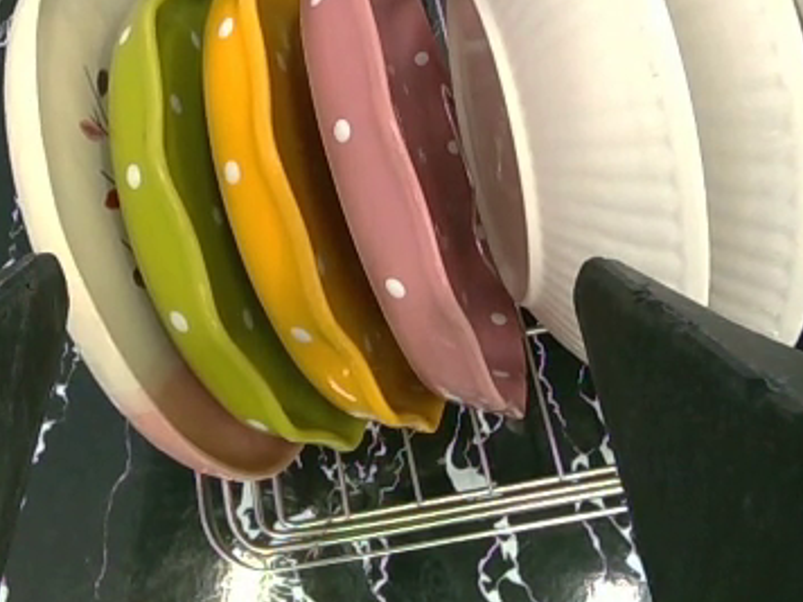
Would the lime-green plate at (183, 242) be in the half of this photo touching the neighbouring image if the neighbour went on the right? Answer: no
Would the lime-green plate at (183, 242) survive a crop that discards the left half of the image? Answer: no
